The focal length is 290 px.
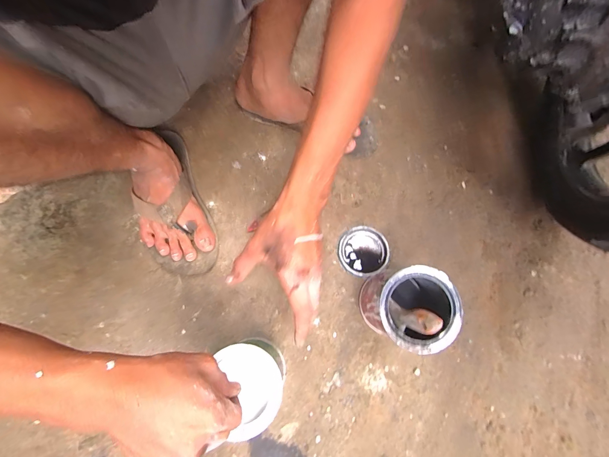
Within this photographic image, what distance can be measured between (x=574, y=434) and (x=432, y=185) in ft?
1.47

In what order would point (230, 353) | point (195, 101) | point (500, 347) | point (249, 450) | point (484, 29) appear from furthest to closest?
point (484, 29), point (195, 101), point (500, 347), point (249, 450), point (230, 353)

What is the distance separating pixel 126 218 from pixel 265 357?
0.37m

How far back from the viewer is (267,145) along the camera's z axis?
576 millimetres

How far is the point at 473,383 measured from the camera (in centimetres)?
46.6

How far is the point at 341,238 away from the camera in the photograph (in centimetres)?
52.6

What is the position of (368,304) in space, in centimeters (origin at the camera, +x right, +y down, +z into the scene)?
(9.5, 11.3, 43.2)

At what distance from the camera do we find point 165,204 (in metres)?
0.47

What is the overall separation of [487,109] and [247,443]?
781 mm

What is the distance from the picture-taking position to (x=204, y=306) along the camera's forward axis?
1.613ft

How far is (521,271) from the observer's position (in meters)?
0.52

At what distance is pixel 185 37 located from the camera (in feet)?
1.26

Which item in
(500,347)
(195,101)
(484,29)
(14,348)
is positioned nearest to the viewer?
(14,348)

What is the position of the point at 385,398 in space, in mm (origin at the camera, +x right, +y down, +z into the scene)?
(126, 265, 456)

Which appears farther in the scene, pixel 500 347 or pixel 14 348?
pixel 500 347

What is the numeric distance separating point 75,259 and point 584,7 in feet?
2.68

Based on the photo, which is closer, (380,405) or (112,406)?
(112,406)

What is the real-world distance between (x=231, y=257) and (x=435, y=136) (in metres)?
0.48

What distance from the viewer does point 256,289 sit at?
1.634 feet

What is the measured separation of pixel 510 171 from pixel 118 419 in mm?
709

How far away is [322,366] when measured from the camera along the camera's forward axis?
469 millimetres

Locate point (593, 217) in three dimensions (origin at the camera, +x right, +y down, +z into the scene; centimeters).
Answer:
(41.1, -1.5, 41.5)

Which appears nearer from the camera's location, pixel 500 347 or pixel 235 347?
pixel 235 347
